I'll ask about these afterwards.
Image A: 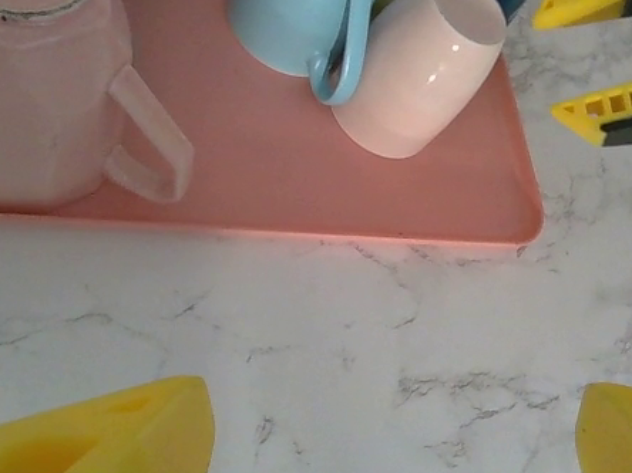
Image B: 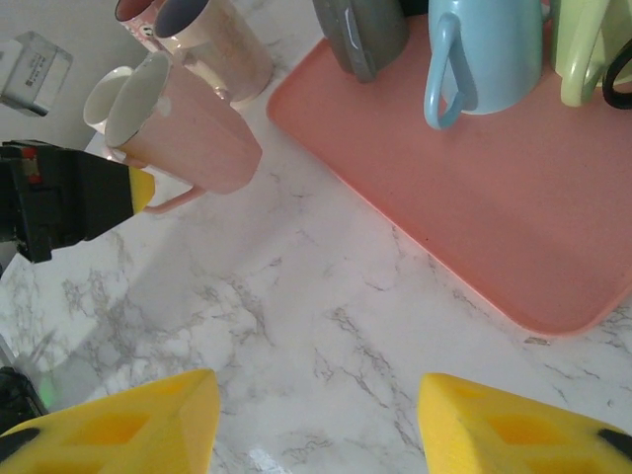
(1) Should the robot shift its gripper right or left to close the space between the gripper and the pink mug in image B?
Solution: left
